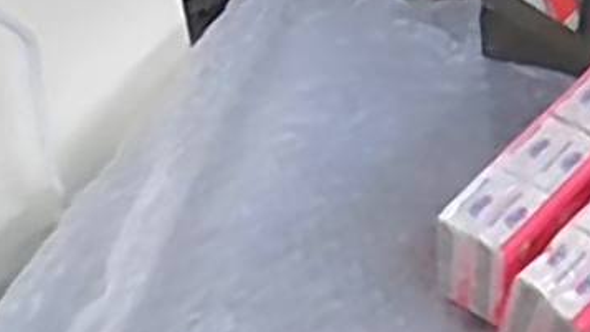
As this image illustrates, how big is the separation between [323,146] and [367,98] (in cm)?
5.4

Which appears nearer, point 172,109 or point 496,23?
point 172,109

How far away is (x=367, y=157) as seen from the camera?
0.750 metres

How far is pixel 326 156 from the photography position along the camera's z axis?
2.453ft

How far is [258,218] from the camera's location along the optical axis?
711 mm

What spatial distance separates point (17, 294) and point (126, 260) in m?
0.072

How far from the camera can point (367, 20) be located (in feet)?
2.660

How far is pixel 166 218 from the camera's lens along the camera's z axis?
2.183 feet

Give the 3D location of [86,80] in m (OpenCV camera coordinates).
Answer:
(-0.131, -0.054, 0.709)

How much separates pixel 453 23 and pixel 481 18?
24 mm

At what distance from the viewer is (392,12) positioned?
0.823 meters

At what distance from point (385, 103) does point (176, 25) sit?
0.509ft

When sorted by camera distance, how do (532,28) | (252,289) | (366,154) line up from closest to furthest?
(252,289) → (366,154) → (532,28)

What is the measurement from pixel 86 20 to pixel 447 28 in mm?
273

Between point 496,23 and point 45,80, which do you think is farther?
point 496,23

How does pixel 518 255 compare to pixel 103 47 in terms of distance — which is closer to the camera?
pixel 518 255

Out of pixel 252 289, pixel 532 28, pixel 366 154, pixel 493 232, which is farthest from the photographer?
pixel 532 28

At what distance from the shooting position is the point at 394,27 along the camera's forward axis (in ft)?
2.670

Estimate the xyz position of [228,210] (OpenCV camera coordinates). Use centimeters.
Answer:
(-4.2, 2.8, 71.1)

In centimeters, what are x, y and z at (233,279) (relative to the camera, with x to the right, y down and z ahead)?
(-3.7, 6.9, 68.0)

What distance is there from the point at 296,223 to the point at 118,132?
0.134 m

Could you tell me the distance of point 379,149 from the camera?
75.4 cm

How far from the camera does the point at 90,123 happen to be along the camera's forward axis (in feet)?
2.383
